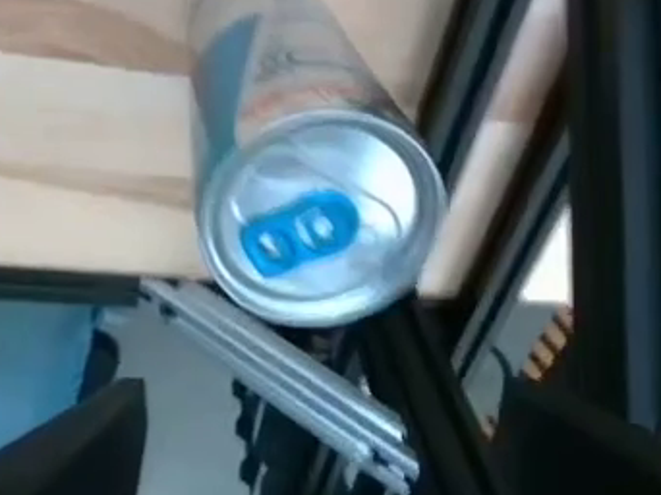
Jaw opening for the silver lid?
Approximately 5 cm

What's the z-distance of the can from the camera?
Approximately 13 cm

distance from camera to the silver lid?
Approximately 12 cm

Report the point-to-point distance between the can at (321, 200) and the silver lid at (339, 155).
Approximately 1 cm

